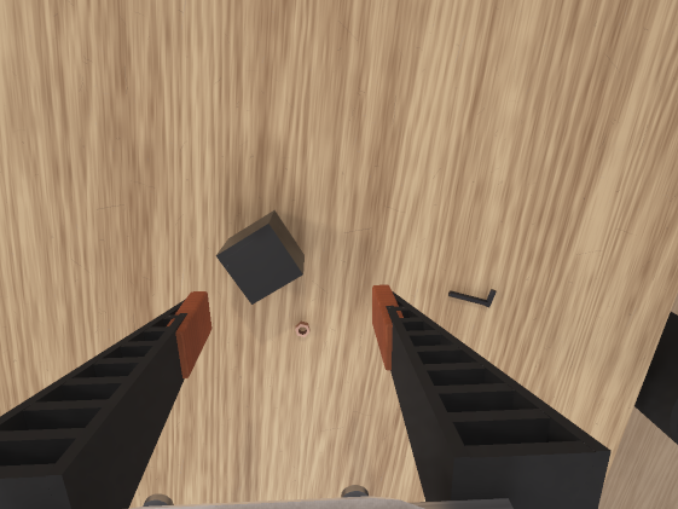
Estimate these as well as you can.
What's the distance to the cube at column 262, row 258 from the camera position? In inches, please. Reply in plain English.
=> From where the picture was taken, the cube at column 262, row 258 is about 9.7 inches away.
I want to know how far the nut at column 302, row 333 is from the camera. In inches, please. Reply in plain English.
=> The distance from the camera to the nut at column 302, row 333 is 11.9 inches.
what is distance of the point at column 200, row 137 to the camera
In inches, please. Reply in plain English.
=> The estimated depth of the point at column 200, row 137 from the camera is 10.2 inches.
